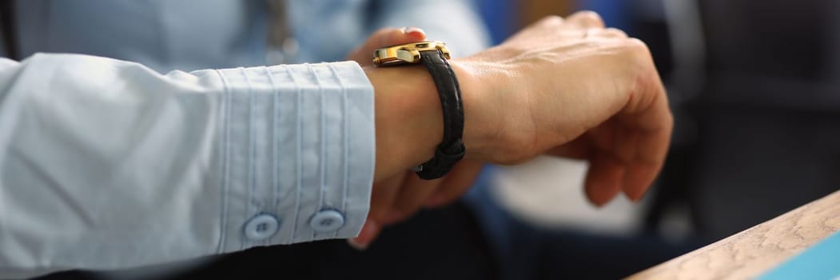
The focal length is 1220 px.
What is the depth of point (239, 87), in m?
0.592
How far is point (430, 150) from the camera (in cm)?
63.5
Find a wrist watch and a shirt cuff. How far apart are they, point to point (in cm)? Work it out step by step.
Wrist watch: pixel (445, 94), depth ≈ 61.9 cm
Shirt cuff: pixel (295, 154), depth ≈ 59.7 cm
Gap in the image plane ≈ 8.0 cm
Depth gap = 61.9 − 59.7 = 2.2 cm
Total distance = √(gap in the image plane² + depth gap²) = √(8.0² + 2.2²) = 8.3 cm
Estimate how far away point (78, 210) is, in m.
0.585
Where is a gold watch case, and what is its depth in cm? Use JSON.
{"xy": [407, 53], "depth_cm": 63.4}
